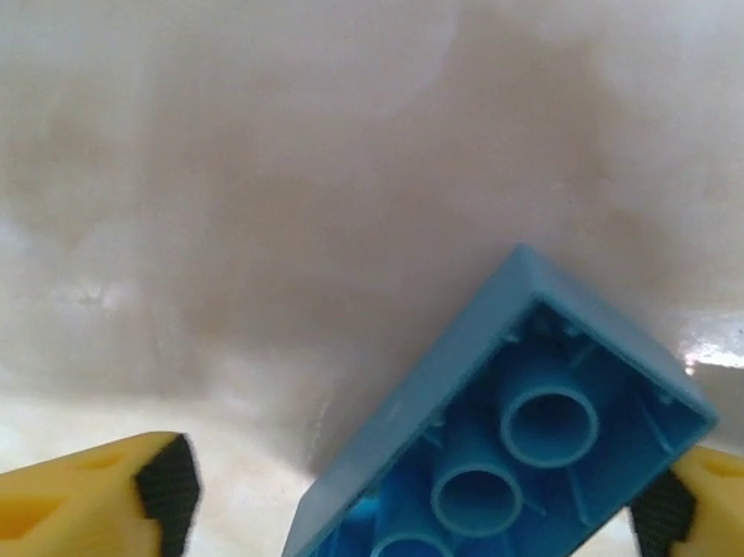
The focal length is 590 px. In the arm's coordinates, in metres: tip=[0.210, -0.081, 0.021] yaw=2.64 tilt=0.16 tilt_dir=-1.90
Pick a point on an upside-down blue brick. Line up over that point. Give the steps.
Upside-down blue brick: at (522, 426)
Where the gripper would land: (412, 465)
Offset right in the image ≈ 0.015 m
Offset up in the image ≈ 0.014 m
Image right, in the arm's axes = (cos(yaw), sin(yaw)) = (cos(2.64), sin(2.64)) = (-0.877, 0.481)
Image up, in the arm's axes = (-sin(yaw), cos(yaw)) = (-0.481, -0.877)
Move = offset right * image right + offset up * image up = 0.015 * (-0.877, 0.481) + 0.014 * (-0.481, -0.877) = (-0.020, -0.005) m
Goal = tip + move = (0.210, -0.081) + (-0.020, -0.005) = (0.190, -0.086) m
Distance to move = sqrt((-0.020)^2 + (-0.005)^2) = 0.021 m
Lined up already (within 0.02 m)? 0.021 >= 0.02, so no
